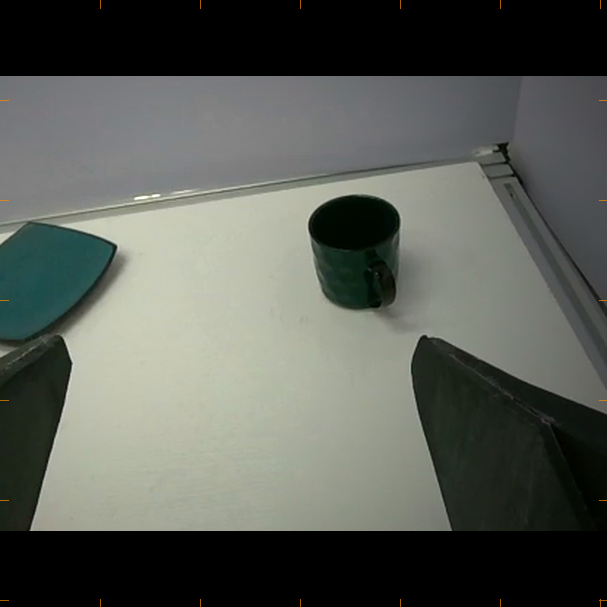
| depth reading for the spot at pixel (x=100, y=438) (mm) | 517 |
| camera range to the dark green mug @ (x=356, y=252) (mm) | 538 |
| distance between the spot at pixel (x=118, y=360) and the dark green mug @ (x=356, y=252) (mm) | 265 |
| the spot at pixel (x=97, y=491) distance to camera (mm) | 481 |
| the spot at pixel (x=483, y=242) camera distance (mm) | 649 |
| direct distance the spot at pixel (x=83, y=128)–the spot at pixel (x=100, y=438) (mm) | 419 |
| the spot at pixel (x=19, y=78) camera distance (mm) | 656 |
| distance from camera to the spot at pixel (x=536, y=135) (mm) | 712 |
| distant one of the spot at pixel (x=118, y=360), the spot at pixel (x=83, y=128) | spot at pixel (x=83, y=128) |
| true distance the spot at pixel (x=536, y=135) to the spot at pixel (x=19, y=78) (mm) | 632 |
